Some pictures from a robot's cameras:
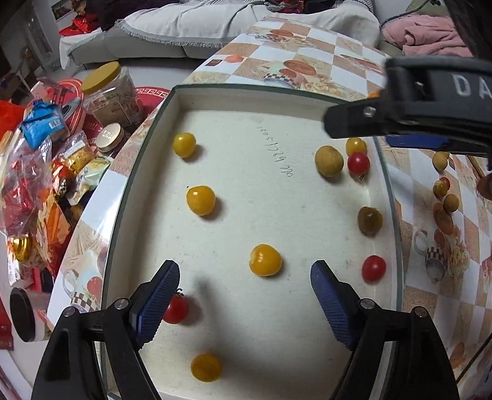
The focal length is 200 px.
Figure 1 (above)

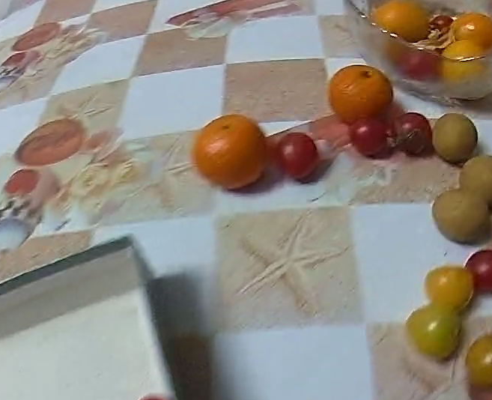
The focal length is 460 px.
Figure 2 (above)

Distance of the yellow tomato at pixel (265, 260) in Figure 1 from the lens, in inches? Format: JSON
{"answer_in": 5.0}
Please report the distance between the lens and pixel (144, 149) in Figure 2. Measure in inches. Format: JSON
{"answer_in": 10.6}
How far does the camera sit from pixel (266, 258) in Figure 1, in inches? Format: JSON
{"answer_in": 5.0}
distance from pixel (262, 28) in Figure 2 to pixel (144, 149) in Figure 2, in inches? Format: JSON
{"answer_in": 5.5}
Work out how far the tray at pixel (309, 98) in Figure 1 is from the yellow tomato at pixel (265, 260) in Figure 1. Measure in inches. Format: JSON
{"answer_in": 6.5}
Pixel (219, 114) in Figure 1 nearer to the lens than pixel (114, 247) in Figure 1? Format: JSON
{"answer": false}
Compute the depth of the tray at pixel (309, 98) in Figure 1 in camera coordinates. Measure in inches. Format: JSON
{"answer_in": 7.2}
